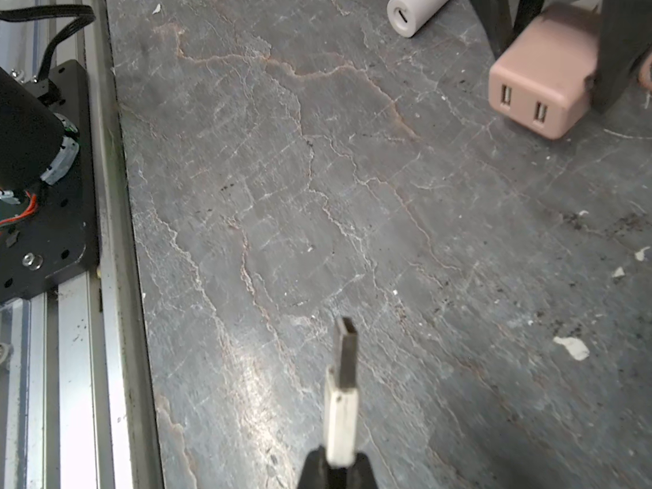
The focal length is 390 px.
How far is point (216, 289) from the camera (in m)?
0.214
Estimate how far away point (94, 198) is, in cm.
26.5
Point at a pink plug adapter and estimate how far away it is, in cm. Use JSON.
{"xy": [539, 77], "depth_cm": 16.7}
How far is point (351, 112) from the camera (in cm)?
24.3
